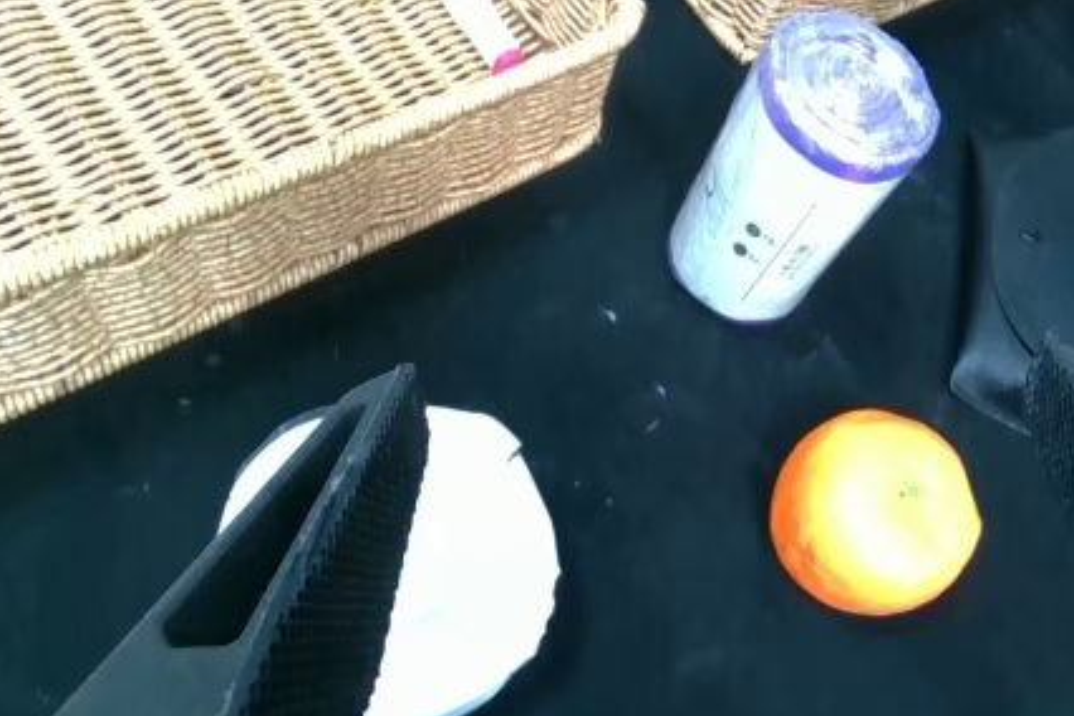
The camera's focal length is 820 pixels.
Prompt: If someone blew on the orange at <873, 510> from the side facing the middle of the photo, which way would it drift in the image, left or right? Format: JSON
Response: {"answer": "right"}

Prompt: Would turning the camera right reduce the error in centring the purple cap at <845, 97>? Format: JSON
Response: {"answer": "yes"}

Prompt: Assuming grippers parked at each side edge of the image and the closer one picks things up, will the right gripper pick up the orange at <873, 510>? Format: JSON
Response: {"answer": "yes"}

